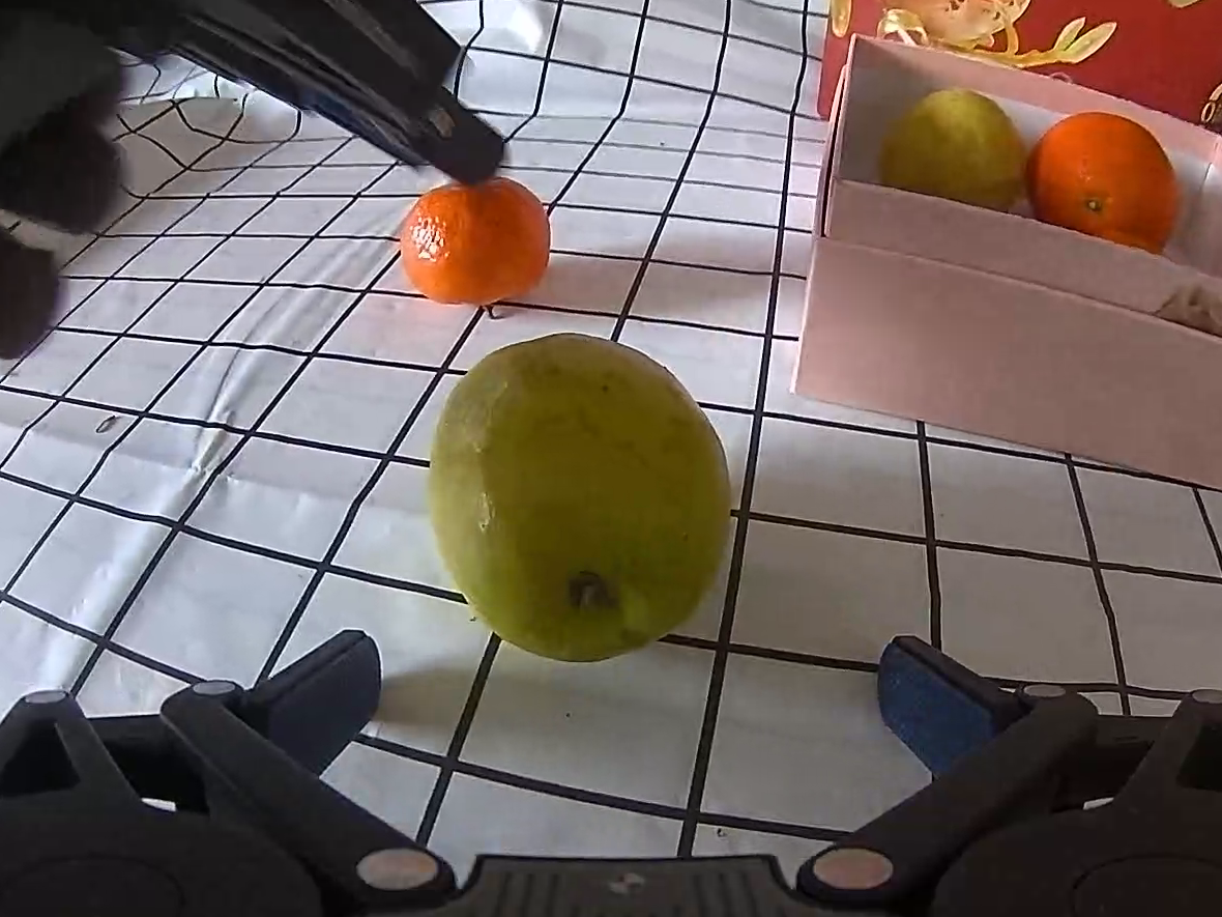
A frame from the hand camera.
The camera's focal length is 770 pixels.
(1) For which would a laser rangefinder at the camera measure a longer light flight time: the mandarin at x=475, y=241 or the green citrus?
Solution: The mandarin
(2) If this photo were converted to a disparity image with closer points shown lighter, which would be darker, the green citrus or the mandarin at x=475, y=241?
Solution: The mandarin
